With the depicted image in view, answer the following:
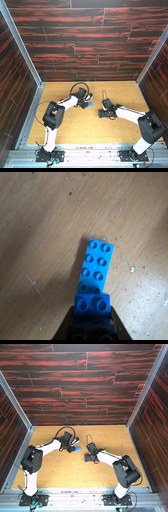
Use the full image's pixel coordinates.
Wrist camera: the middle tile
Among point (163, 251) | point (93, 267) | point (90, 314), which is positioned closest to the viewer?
point (90, 314)

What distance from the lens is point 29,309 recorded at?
0.137 meters

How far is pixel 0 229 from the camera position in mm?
145

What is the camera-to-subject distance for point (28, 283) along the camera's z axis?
138 mm

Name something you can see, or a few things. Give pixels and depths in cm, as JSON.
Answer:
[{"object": "long light blue brick", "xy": [96, 265], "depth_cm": 10.5}, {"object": "dark blue brick", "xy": [91, 305], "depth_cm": 7.6}, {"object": "bench", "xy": [10, 230], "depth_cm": 14.4}]

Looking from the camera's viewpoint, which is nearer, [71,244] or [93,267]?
[93,267]

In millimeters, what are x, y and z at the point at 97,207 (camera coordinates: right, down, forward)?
(20, -66, 136)

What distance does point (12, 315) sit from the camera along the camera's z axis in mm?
138

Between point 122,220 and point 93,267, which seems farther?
point 122,220

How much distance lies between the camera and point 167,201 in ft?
0.422

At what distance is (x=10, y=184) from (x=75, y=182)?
0.314ft

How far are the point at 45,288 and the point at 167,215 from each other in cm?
19.9

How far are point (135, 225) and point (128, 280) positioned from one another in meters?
0.074

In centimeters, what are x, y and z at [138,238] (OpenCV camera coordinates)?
(7.7, -2.3, 12.9)

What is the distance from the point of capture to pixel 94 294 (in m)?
0.077

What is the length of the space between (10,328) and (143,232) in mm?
226

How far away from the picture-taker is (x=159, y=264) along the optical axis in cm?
12.5

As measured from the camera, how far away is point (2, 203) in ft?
0.480
